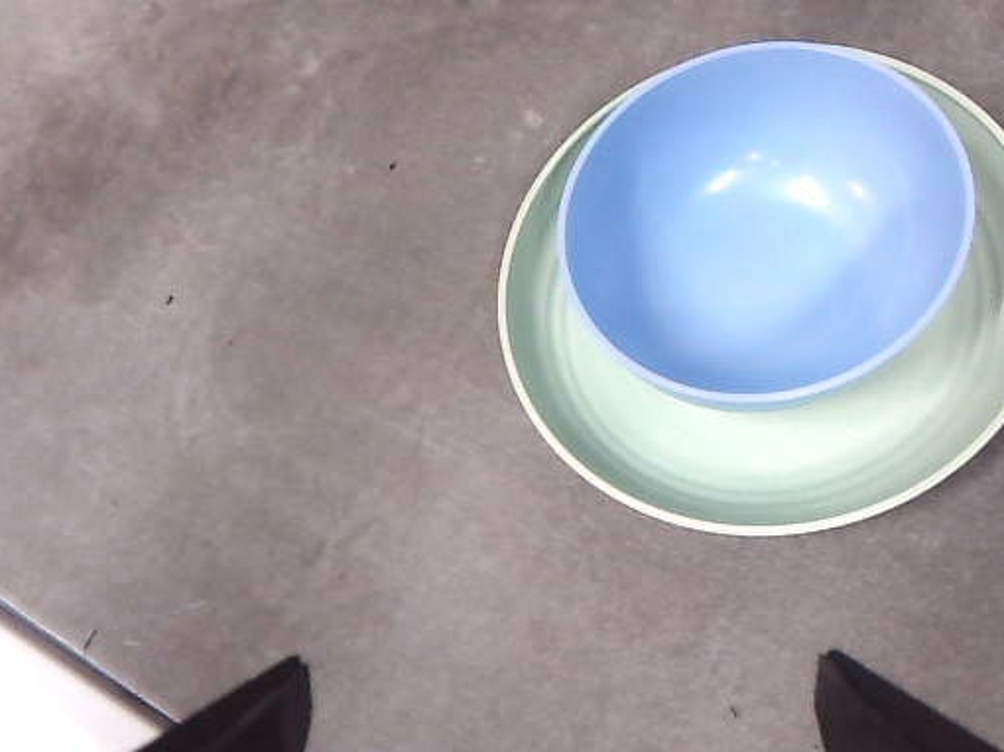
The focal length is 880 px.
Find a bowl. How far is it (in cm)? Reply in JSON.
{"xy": [768, 215], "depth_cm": 36.6}
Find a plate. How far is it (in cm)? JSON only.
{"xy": [747, 463], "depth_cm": 33.3}
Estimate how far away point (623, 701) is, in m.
0.319
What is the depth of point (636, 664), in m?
0.322
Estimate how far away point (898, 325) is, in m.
0.315
